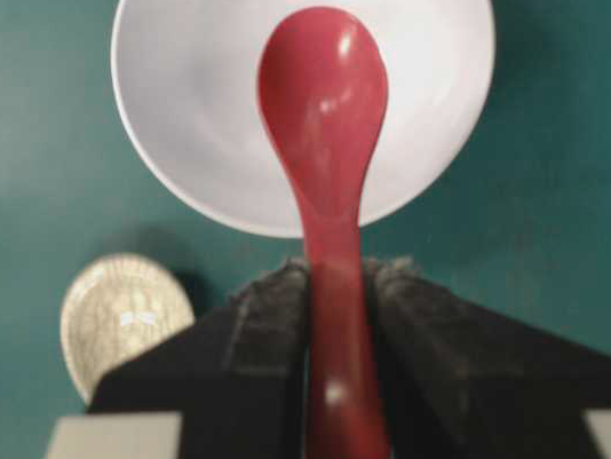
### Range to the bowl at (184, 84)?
Around 0.332 metres.

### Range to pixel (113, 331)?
Around 0.345 metres.

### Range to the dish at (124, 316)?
Around 0.345 metres.

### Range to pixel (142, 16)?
Around 0.311 metres.

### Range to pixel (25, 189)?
Around 0.365 metres.

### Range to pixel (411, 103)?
Around 0.330 metres.

